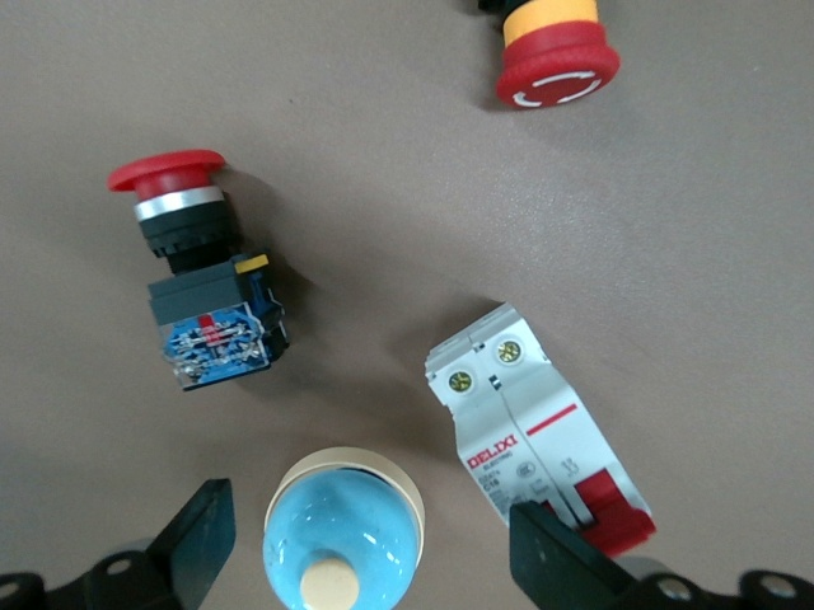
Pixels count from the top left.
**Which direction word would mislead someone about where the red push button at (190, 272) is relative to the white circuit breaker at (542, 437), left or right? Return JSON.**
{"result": "right"}

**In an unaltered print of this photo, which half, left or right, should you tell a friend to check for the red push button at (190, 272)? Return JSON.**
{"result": "left"}

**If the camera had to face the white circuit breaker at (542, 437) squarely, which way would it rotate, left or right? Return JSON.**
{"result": "right"}

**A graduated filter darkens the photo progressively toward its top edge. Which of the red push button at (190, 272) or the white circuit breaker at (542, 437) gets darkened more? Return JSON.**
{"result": "the red push button"}

